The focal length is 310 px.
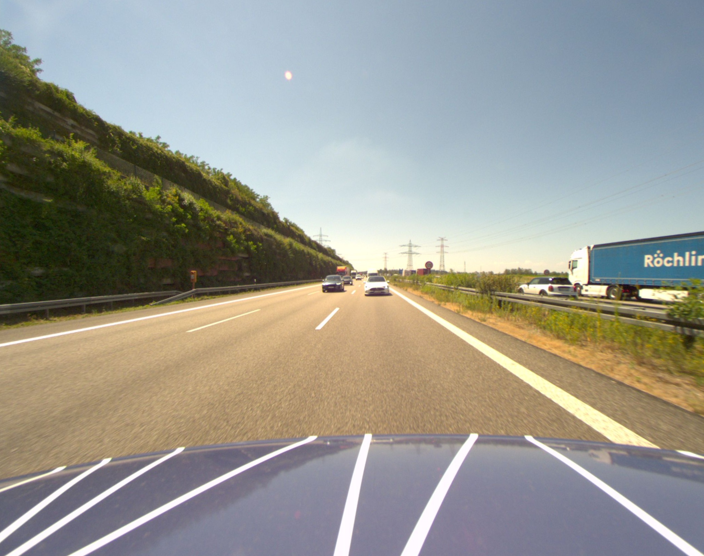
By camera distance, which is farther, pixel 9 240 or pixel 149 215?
pixel 149 215

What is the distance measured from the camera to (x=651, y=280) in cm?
1769

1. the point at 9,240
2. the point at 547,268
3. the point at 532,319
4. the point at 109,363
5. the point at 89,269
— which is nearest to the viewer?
the point at 109,363

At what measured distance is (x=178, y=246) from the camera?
26.7 metres

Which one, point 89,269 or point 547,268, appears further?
point 547,268

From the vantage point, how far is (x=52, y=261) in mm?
16278

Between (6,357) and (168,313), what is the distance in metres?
8.21

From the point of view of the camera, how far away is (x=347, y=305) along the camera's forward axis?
17.3 metres

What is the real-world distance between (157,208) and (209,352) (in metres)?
22.1

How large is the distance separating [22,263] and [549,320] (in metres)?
21.4

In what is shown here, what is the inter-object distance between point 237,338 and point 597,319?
8878 millimetres

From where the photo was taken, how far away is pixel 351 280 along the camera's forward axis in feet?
163

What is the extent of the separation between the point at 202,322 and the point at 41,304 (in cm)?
957

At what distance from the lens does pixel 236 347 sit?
25.3ft

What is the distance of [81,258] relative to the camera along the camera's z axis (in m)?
17.6

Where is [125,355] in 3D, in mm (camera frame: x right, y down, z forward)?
(-5047, 1740, 7315)

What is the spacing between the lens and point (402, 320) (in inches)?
428

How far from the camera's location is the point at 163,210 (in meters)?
26.0

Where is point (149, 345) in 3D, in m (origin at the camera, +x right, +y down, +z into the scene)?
(-5.20, 1.73, 8.39)

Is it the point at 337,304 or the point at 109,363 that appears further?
the point at 337,304

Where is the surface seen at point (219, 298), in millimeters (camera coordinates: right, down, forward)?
(-10391, 1638, 25548)

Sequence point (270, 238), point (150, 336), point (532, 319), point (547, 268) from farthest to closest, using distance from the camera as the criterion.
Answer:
point (270, 238) → point (547, 268) → point (150, 336) → point (532, 319)

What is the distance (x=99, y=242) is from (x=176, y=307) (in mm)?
5745
